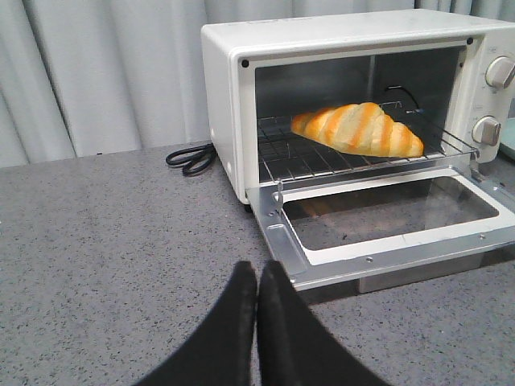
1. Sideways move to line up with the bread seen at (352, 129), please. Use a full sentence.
Laterally, the bread seen at (352, 129) lies away from the gripper tips by 4.3 inches right.
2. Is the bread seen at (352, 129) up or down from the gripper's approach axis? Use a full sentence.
In the gripper's own frame, pointing straight at the bread seen at (352, 129) requires the gripper to move down.
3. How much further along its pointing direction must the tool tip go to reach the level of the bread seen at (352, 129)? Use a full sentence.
The approach-axis offset between the TCP and the bread seen at (352, 129) is 13.1 inches.
